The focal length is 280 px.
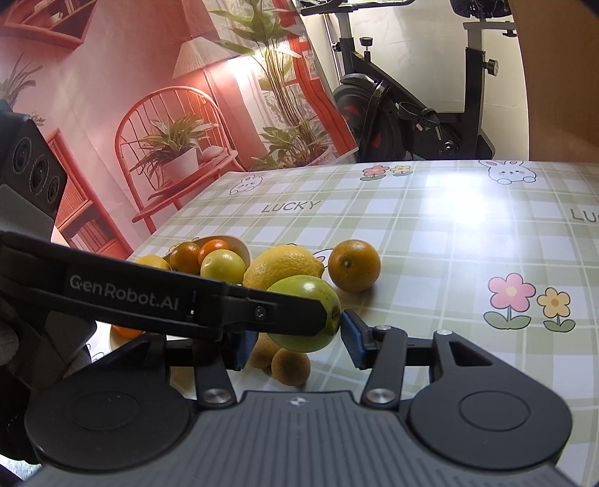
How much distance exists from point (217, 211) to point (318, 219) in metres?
0.22

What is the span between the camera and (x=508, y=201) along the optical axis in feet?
0.77

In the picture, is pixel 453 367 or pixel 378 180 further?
pixel 378 180

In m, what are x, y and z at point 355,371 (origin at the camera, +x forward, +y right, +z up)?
(0.171, 0.039, -0.082)

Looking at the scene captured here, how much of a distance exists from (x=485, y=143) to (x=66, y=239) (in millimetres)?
1488

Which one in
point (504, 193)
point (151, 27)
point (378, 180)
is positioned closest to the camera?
point (504, 193)

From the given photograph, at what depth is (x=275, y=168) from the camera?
3.528 feet

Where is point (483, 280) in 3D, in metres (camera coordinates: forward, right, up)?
(0.183, 0.146, -0.026)

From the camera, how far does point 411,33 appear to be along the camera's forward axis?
89.5cm

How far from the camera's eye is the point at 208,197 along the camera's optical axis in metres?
0.56

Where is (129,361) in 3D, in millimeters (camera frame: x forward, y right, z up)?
(67, -50, -34)

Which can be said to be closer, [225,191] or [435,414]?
[435,414]

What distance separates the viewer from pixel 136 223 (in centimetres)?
84.7

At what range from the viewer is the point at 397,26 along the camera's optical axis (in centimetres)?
91.8

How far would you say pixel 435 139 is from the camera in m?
0.89

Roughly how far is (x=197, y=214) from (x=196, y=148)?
51.5 cm

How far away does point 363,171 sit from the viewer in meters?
0.41

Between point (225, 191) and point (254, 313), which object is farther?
point (225, 191)

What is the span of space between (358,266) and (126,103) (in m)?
0.91

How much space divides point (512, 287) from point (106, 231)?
40.85 inches

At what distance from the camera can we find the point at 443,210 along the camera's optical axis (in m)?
0.27

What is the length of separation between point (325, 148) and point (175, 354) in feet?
3.83

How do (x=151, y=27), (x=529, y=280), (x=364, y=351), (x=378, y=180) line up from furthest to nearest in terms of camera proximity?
(x=151, y=27) → (x=378, y=180) → (x=529, y=280) → (x=364, y=351)
